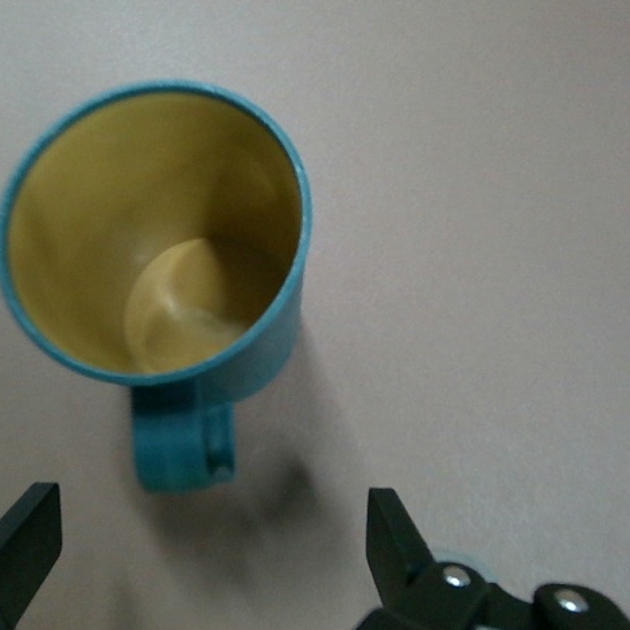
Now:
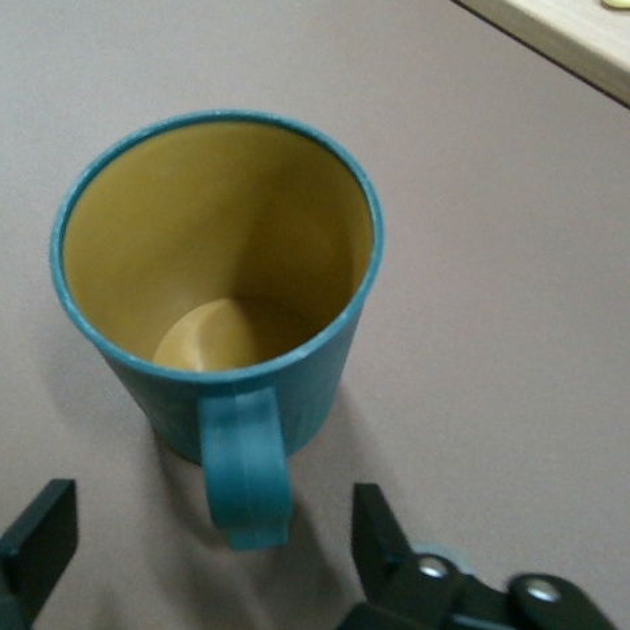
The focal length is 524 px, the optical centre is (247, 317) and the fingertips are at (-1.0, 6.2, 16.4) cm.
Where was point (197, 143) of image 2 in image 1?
[140, 112]
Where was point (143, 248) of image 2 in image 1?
[101, 210]
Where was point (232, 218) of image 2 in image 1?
[190, 173]
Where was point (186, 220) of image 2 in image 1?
[143, 178]
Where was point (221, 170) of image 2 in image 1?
[170, 135]
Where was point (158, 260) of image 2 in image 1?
[119, 217]
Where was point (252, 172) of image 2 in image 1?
[199, 136]
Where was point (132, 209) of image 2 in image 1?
[83, 179]
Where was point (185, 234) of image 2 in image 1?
[145, 191]
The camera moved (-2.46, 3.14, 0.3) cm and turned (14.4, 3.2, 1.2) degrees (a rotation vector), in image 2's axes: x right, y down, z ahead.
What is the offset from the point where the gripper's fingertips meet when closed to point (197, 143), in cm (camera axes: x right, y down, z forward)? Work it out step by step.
In image 1: (140, 112)
Lens distortion: small
Without the rotation = (140, 112) rotated by (-14.4, -3.2, -1.2) degrees = (114, 254)
Disparity in y = 254 - 143 = 111 px
Pixels from centre = 254 - 317 = -63 px
Depth = (focal length * move down - pixels from centre * move ahead) / disparity = (524 * 3.14 - (-63) * 0.3) / 111 = (1645.36 - (-18.9)) / 111 = 1664.26 / 111 = 15.0 cm
Right of the camera = (x - centre x) * depth / focal length = (197 - 247) * 15.0 / 524 = -1.4 cm
Down from the camera = (y - centre y) * depth / focal length = (143 - 317) * 15.0 / 524 = -5.0 cm
From the fingertips = (right, down, depth) - fingertips = (-1.4, -5.0, 15.0) - (-1.0, 6.2, 16.4) = (-0.4, -11.2, -1.4) cm
If I closed now, would that point be between the fingertips? no
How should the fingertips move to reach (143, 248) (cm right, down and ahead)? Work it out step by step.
In image 1: (101, 210)
Lens distortion: small
Without the rotation = (101, 210) rotated by (-14.4, -3.2, -1.2) degrees = (71, 346)
Disparity in y = 346 - 248 = 98 px
Pixels from centre = 346 - 317 = 29 px
Depth = (focal length * move down - pixels from centre * move ahead) / disparity = (524 * 3.14 - 29 * 0.3) / 98 = (1645.36 - 8.7) / 98 = 1636.66 / 98 = 16.7 cm
Right of the camera = (x - centre x) * depth / focal length = (143 - 247) * 16.7 / 524 = -3.3 cm
Down from the camera = (y - centre y) * depth / focal length = (248 - 317) * 16.7 / 524 = -2.2 cm
From the fingertips = (right, down, depth) - fingertips = (-3.3, -2.2, 16.7) - (-1.0, 6.2, 16.4) = (-2.3, -8.4, 0.3) cm
If I closed now, would that point be between the fingertips? no
